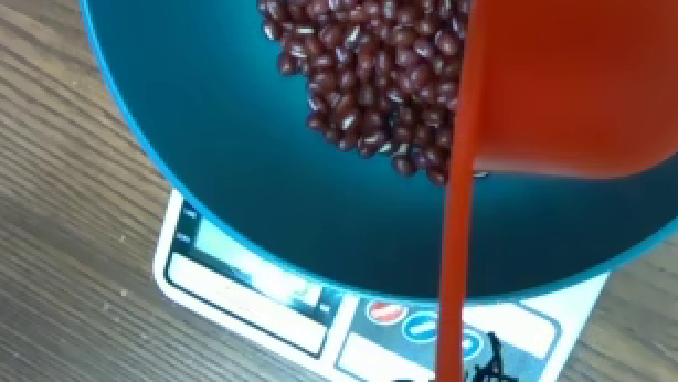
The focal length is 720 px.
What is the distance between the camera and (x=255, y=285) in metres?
0.271

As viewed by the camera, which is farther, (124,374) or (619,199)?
(124,374)

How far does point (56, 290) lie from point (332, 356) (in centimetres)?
12.8

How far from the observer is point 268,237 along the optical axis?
0.175 metres

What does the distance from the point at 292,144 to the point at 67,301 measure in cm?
16.3

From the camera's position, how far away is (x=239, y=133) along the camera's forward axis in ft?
0.643

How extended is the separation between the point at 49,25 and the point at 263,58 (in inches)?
5.15

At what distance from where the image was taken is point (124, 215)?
12.02 inches

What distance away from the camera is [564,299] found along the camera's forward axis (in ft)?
0.747

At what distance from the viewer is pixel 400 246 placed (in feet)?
0.596

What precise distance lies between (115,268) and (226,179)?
146 millimetres

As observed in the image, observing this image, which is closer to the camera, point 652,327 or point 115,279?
point 652,327

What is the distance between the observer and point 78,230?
1.029 ft

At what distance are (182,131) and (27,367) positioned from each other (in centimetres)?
19.7

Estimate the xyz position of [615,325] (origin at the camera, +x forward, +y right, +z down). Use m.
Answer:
(0.246, 0.098, 0.048)

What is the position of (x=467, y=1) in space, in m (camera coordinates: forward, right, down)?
(0.189, 0.035, -0.051)

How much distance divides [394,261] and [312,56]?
0.070m

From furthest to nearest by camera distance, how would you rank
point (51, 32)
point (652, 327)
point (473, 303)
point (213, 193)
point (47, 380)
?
1. point (47, 380)
2. point (51, 32)
3. point (652, 327)
4. point (213, 193)
5. point (473, 303)

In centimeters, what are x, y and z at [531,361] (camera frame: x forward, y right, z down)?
(23.8, 6.5, 5.8)

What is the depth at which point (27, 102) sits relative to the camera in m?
0.312

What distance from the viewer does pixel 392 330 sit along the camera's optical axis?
0.837 ft

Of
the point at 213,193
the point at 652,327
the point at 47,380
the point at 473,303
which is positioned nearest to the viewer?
the point at 473,303

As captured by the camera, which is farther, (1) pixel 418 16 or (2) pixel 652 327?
(2) pixel 652 327
